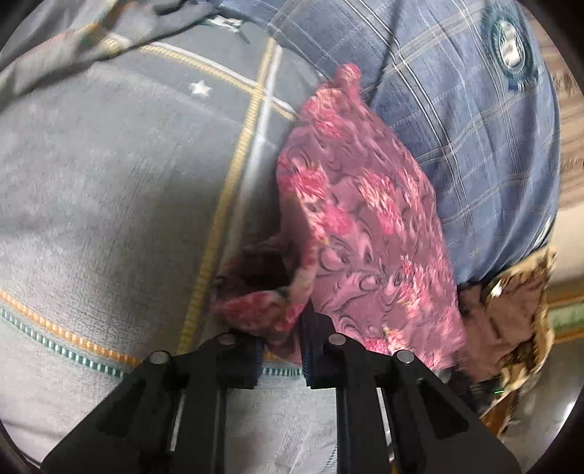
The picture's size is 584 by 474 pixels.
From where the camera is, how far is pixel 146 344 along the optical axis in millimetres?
77

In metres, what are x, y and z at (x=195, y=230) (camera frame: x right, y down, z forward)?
(-0.043, -0.004, 0.101)

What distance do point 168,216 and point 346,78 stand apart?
0.215m

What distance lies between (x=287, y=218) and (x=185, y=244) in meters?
0.052

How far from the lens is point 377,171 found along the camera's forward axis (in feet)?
0.597

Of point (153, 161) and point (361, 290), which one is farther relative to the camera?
point (361, 290)

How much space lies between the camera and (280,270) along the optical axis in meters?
0.110

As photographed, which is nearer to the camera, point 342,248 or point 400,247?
point 342,248

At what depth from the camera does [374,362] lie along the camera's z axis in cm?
7.2

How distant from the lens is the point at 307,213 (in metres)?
0.109

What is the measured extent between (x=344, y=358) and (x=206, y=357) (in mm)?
49

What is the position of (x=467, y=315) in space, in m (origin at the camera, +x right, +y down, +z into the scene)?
(0.458, 0.193, 0.403)

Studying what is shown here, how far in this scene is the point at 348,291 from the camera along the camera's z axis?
130mm

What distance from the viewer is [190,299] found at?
94 mm

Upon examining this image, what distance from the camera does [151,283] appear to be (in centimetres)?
8.4

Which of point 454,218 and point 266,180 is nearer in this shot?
point 266,180

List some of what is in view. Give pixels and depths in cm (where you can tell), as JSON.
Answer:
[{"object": "grey blanket", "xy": [110, 204]}, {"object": "blue plaid cloth", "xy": [475, 120]}, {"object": "small pink floral garment", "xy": [365, 226], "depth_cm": 14.8}]

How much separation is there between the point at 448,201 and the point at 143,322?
1.527ft
